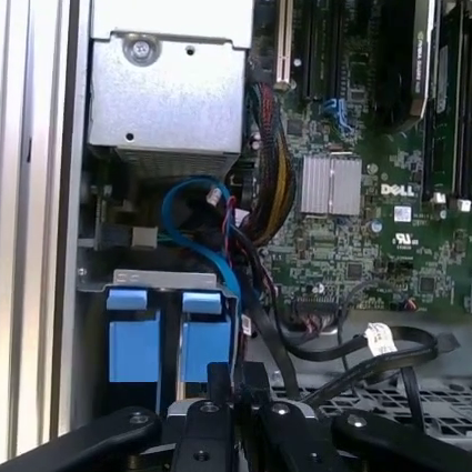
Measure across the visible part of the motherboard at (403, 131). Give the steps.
Physical size: about 19.9 cm
Edges: (403, 1), (403, 291)
Size in pixels = 291 - 1 = 290 px
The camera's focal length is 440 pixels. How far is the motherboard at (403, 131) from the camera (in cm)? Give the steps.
Distance = focal length * physical size / size in pixels = 440 * 19.9 / 290 = 30.2 cm
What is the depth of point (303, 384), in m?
0.336
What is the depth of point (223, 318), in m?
0.192
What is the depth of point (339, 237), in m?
0.329
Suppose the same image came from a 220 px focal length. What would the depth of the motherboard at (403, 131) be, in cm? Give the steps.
Distance = focal length * physical size / size in pixels = 220 * 19.9 / 290 = 15.1 cm
